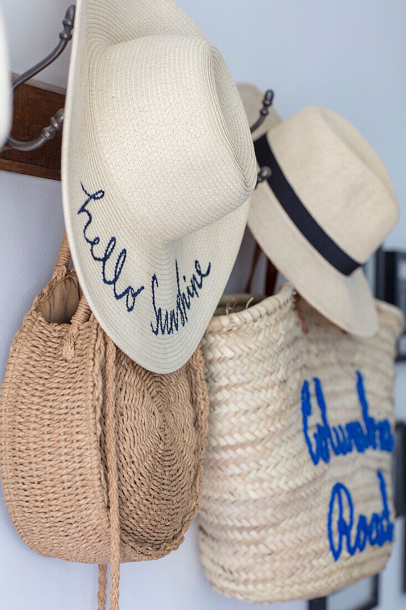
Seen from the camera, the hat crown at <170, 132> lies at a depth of 26.8 inches.
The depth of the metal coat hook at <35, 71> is 26.8 inches.
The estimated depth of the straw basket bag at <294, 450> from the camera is 36.2 inches.
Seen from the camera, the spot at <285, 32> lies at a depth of 43.2 inches.
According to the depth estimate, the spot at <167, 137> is 26.8 inches from the camera.
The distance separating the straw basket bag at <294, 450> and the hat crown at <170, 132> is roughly 15.9 inches.
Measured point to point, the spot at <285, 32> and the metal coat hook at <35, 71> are 20.1 inches apart.
